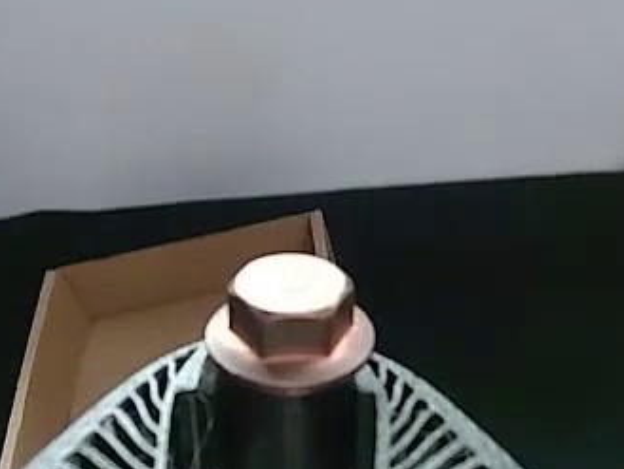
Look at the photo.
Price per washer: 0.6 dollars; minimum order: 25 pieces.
How long would a straight line from the sleeved bolt at (291, 312) to the surface at (467, 219) be? (Unit: inches) Round it. Say it as you would aloud.
fifteen inches
What's the spatial distance between the surface at (569, 354) and the surface at (103, 331)? (Unit: inches) Round it. Say it as you would aloud.
ten inches
Work out whether the surface at (78, 452) or the surface at (137, 321) is the more distant one.
the surface at (137, 321)
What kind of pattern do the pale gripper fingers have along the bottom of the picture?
Curved ribs with gaps between them
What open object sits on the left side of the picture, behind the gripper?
A brown box
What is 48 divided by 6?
8
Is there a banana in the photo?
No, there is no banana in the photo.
Camera distance of the sleeved bolt at (291, 312)? (Unit: inches) Round it. Say it as you would aloud.
five inches
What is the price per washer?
Each washer costs 0.6 dollars.
